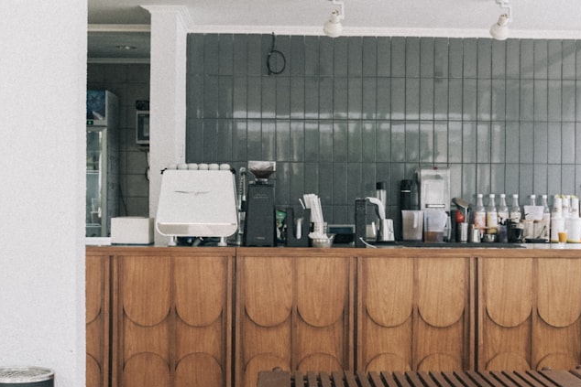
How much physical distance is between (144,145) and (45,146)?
571 centimetres

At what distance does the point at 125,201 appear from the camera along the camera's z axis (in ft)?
27.1

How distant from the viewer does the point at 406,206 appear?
20.0 ft

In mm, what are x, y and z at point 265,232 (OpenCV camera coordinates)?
(-125, 197, 3993)

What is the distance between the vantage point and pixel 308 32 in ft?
20.3

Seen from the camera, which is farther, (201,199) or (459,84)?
(459,84)

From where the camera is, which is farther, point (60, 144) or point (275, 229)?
point (275, 229)

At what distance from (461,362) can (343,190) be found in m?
2.58

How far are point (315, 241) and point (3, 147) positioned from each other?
1848 millimetres

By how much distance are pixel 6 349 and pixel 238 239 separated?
212 cm

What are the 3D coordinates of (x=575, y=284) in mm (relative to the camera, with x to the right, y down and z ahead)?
(1385, 446, 3820)

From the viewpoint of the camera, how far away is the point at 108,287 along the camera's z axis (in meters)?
3.82

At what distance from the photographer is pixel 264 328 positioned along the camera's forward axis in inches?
150

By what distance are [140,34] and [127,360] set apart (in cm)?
339

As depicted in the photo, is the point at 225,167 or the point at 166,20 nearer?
the point at 225,167

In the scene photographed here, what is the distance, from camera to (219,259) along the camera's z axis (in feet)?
12.5

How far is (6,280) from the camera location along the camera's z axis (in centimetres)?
240

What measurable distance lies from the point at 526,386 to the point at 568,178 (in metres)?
4.22

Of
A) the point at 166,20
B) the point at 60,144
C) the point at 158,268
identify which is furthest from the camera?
the point at 166,20

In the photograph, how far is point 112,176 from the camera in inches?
306

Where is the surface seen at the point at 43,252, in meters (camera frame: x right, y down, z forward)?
(-0.73, 0.18, 2.40)

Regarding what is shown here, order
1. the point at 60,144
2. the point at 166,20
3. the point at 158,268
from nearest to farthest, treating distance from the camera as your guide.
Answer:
the point at 60,144 → the point at 158,268 → the point at 166,20

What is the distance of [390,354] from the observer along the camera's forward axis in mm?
3805
